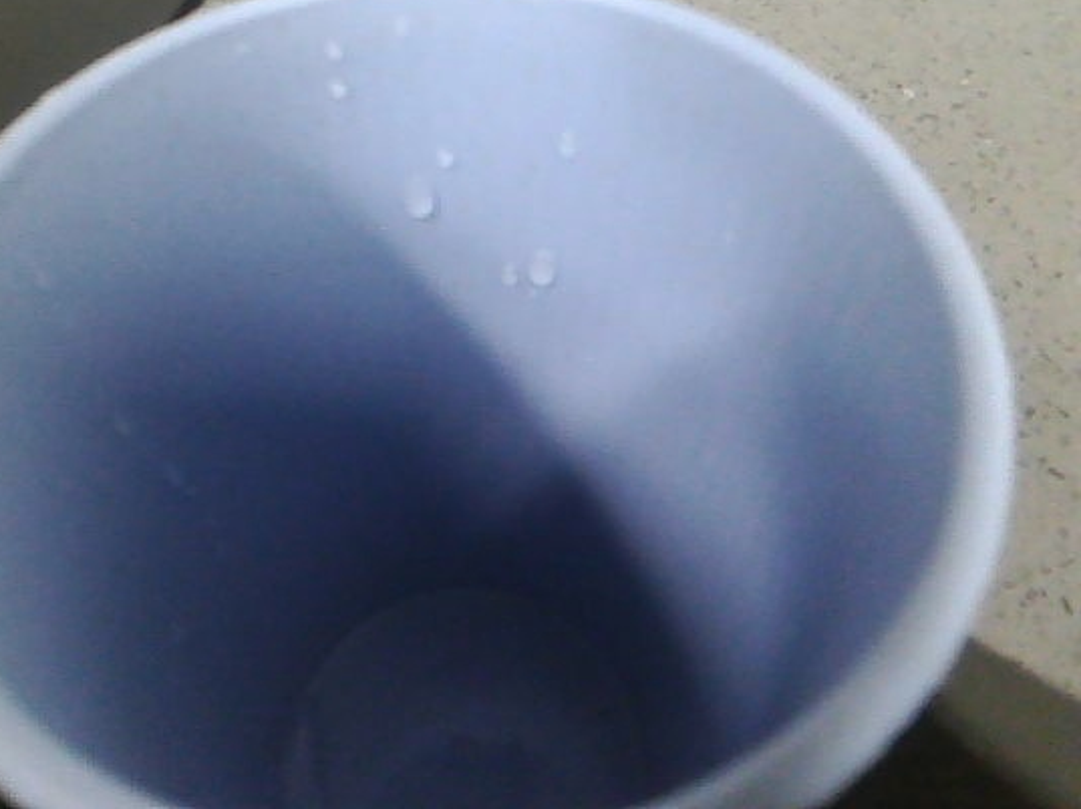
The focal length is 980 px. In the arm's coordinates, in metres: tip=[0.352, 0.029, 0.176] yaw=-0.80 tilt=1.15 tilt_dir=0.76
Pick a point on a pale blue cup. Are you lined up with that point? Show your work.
Pale blue cup: at (447, 391)
Going straight down, the gripper lands at: (449, 719)
Error right in the image ≈ 0.000 m
Error up in the image ≈ 0.029 m
Image right, in the arm's axes = (cos(yaw), sin(yaw)) = (cos(-0.80), sin(-0.80)) = (0.697, -0.717)
Image up, in the arm's axes = (-sin(yaw), cos(yaw)) = (0.717, 0.697)
Move = error right × image right + error up × image up = 0.000 × (0.697, -0.717) + 0.029 × (0.717, 0.697) = (0.021, 0.020) m
Goal = tip + move = (0.352, 0.029) + (0.021, 0.020) = (0.373, 0.049) m
Length of the move = √(0.021² + 0.020²) = 0.029 m
Lined up (within 0.02 m)? 0.029 ≥ 0.02, so no
